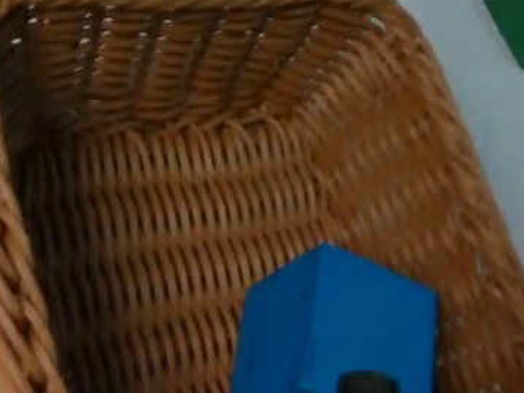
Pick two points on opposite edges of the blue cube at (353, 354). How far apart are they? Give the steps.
Real size ≈ 7.0 cm
Opposite edges: (239, 337), (433, 367)
Size in pixels = √((433 − 239)² + (367 − 337)²) = 196 px
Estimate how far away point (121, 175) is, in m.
0.339
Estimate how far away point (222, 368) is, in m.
0.327
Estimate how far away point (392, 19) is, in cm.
36.0
